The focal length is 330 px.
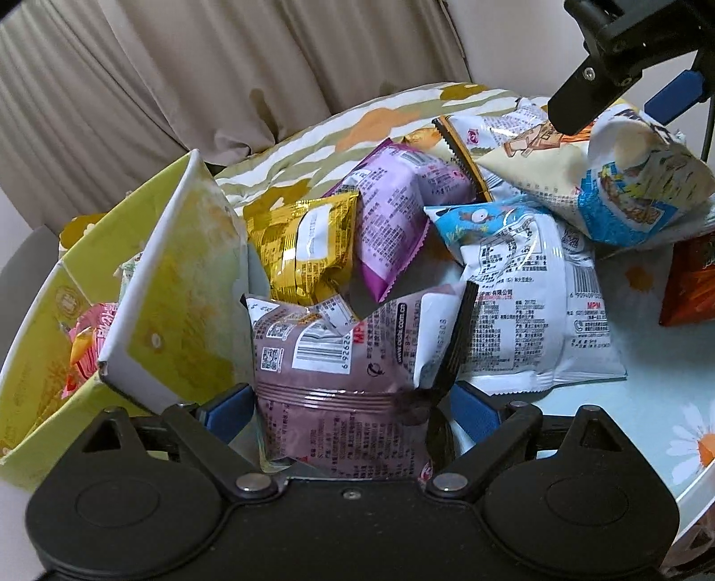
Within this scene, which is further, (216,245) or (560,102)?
(216,245)

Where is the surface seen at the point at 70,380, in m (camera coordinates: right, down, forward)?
(-0.263, 0.065, 0.223)

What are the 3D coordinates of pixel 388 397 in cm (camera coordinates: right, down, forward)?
(1.4, 3.3, 12.4)

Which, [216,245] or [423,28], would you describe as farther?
[423,28]

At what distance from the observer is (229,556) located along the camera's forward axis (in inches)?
1.56

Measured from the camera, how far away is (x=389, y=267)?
0.199 meters

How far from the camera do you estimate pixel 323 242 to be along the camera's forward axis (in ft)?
0.620

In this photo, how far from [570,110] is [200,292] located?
0.210 m

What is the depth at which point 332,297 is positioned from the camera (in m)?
0.194

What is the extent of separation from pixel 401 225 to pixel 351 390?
11.5 cm

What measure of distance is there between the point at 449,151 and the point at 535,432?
0.230m

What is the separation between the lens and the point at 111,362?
9.6 centimetres

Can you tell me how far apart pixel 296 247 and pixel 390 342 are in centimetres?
9.3

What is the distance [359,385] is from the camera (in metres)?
0.124

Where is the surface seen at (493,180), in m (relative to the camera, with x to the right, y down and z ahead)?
(0.098, -0.090, 0.204)

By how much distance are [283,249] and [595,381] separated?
193 millimetres

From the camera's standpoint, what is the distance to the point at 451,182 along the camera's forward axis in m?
0.209

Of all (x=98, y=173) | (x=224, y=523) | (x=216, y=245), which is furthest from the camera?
(x=98, y=173)

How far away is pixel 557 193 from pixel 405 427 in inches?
4.98

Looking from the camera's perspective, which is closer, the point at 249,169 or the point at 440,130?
the point at 440,130

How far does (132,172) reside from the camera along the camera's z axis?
114.7cm

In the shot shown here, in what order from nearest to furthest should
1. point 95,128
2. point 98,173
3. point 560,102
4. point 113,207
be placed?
point 560,102 < point 95,128 < point 98,173 < point 113,207

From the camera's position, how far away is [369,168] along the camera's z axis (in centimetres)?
20.8
